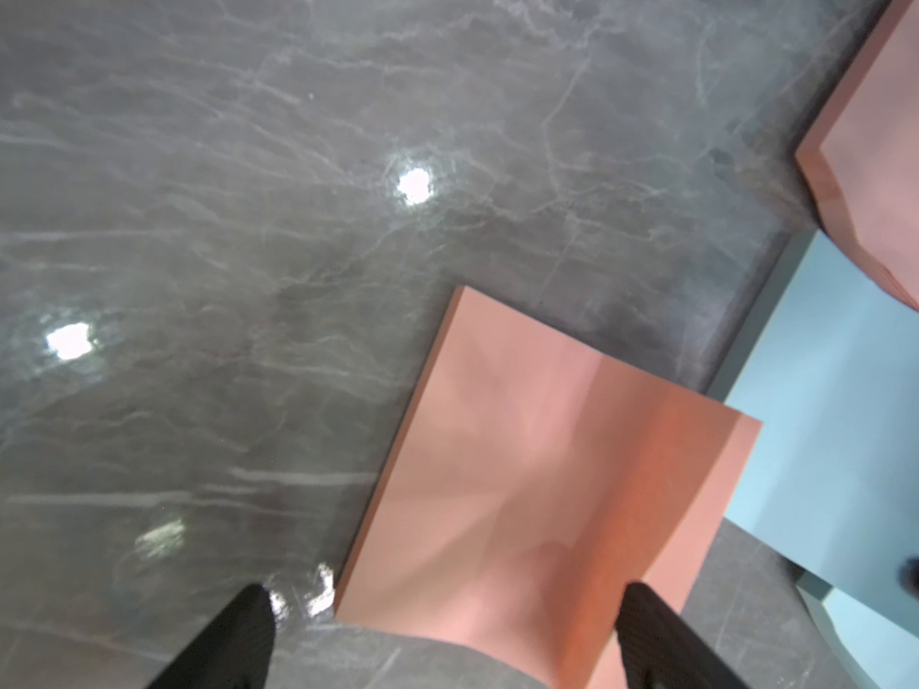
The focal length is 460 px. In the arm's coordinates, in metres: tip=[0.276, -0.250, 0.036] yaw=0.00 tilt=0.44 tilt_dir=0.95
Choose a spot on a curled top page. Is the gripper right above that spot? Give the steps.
Curled top page: pixel (482, 442)
Where the gripper would land: (432, 566)
Offset right in the image ~ 0.012 m
Offset up in the image ~ 0.028 m
Image right, in the arm's axes = (cos(yaw), sin(yaw)) = (cos(0.00), sin(0.00)) = (1.000, 0.000)
Image up, in the arm's axes = (-sin(yaw), cos(yaw)) = (0.000, 1.000)
Move = offset right * image right + offset up * image up = 0.012 * (1.000, 0.000) + 0.028 * (0.000, 1.000) = (0.012, 0.028) m
New position = tip + move = (0.276, -0.250) + (0.012, 0.028) = (0.288, -0.222) m
Length of the move = sqrt(0.012**2 + 0.028**2) = 0.030 m
Lined up (within 0.02 m)? 0.030 >= 0.02, so no
